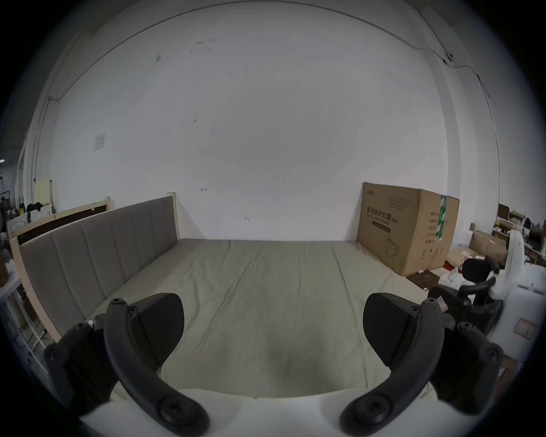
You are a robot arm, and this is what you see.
how far away is the spot at pixel (159,286) from the camera in this shot
In millimetres, please. A rough figure will do. Digits only.
581
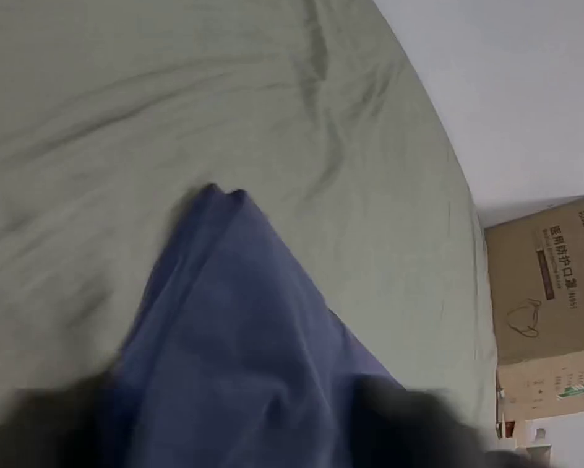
how far away is the spot at pixel (30,168) from the camera in this shot
In millimetres, please. A rough figure will do. Digits only.
90
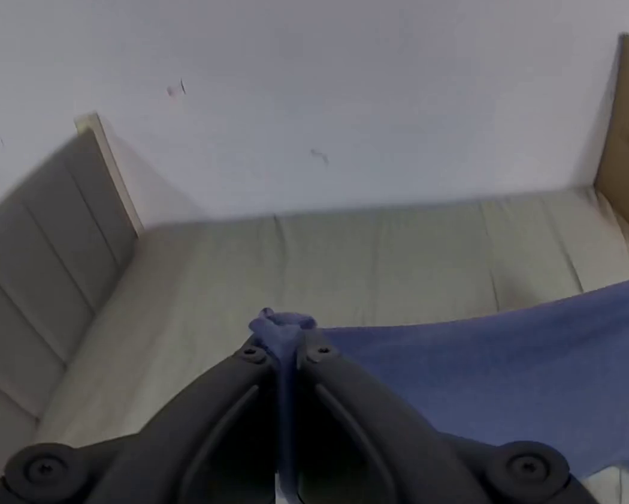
how far away is the spot at pixel (302,261) from the camera in this shot
In millimetres, please. A rough figure will do. Digits only.
809
